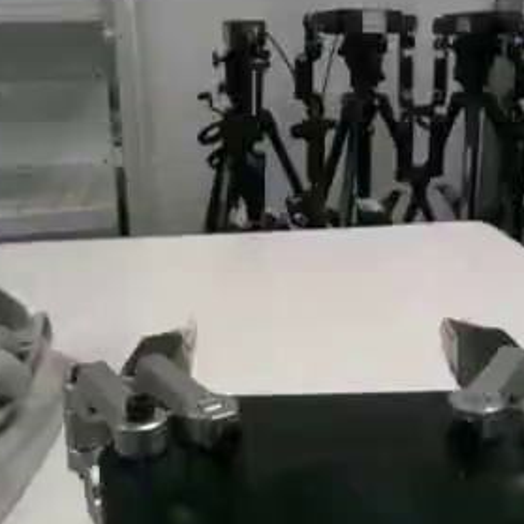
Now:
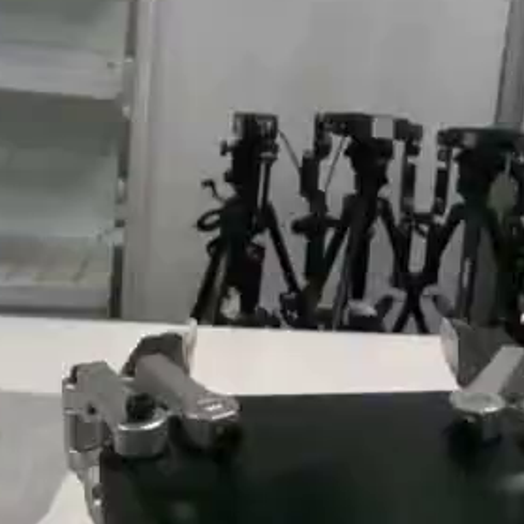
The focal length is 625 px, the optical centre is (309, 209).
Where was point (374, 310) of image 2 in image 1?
[381, 206]
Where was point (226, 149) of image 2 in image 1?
[217, 59]
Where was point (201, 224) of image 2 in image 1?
[202, 138]
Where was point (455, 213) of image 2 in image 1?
[455, 101]
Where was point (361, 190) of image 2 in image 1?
[357, 88]
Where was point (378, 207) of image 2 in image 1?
[376, 103]
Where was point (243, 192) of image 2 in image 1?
[238, 102]
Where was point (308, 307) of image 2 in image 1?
[316, 208]
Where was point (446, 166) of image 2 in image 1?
[443, 55]
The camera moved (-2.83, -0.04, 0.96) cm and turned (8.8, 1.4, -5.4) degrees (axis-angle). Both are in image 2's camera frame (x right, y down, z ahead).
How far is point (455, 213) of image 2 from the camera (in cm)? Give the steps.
In image 1: (455, 101)
Lens distortion: small
Without the rotation = (455, 101) rotated by (-8.8, -1.4, 5.4) degrees = (442, 211)
Parallax in x = 442 − 455 = -13 px
Pixels from centre = 442 − 309 = 133 px
Depth = (focal length × move right − pixels from centre × move ahead) / parallax = (625 × (-2.83) − 133 × 0.96) / (-13) = (-1768.75 − 127.68) / (-13) = -1896.43 / (-13) = 145.9 cm
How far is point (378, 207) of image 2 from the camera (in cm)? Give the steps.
In image 1: (376, 103)
Lens distortion: small
Without the rotation = (376, 103) rotated by (-8.8, -1.4, 5.4) degrees = (365, 206)
Parallax in x = 365 − 378 = -13 px
Pixels from centre = 365 − 309 = 56 px
Depth = (focal length × move right − pixels from centre × move ahead) / parallax = (625 × (-2.83) − 56 × 0.96) / (-13) = (-1768.75 − 53.76) / (-13) = -1822.51 / (-13) = 140.2 cm
